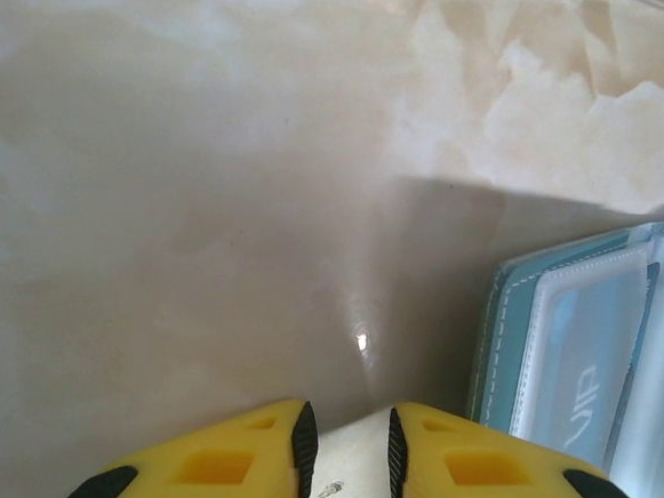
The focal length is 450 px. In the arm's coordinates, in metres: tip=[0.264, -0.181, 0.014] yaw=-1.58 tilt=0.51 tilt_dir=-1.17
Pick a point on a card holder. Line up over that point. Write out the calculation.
Card holder: at (594, 359)
Where the gripper would land: (343, 415)
Error right in the picture ≈ 0.058 m
Error up in the picture ≈ 0.008 m
Picture right, in the arm's axes = (cos(yaw), sin(yaw)) = (cos(-1.58), sin(-1.58)) = (-0.009, -1.000)
Picture up, in the arm's axes = (-sin(yaw), cos(yaw)) = (1.000, -0.009)
Move = error right · picture right + error up · picture up = 0.058 · (-0.009, -1.000) + 0.008 · (1.000, -0.009) = (0.007, -0.058) m
Goal = tip + move = (0.264, -0.181) + (0.007, -0.058) = (0.271, -0.239) m
Length of the move = √(0.007² + (-0.058)²) = 0.058 m
Already lined up (within 0.02 m)? 0.058 ≥ 0.02, so no
